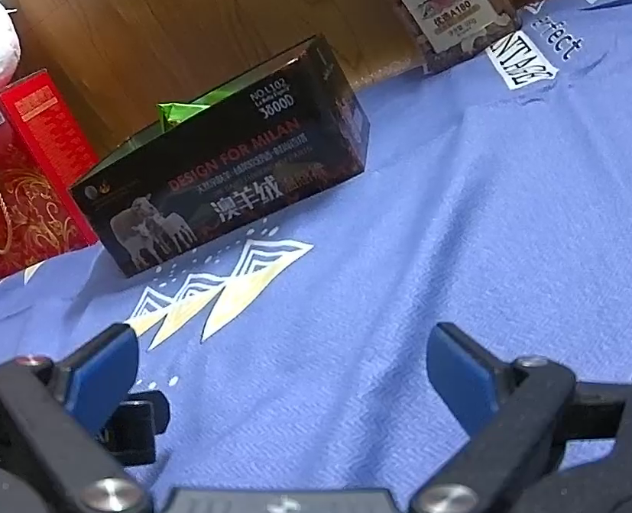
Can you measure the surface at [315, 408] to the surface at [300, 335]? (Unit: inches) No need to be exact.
Roughly 2 in.

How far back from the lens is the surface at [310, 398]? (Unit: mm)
The camera is 214 mm from the surface at [310, 398].

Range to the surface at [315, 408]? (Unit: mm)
The camera is 207 mm from the surface at [315, 408].

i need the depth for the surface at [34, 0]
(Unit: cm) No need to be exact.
Approximately 57 cm.

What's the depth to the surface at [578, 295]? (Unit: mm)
It's 181 mm away.

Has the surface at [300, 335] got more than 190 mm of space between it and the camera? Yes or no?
Yes

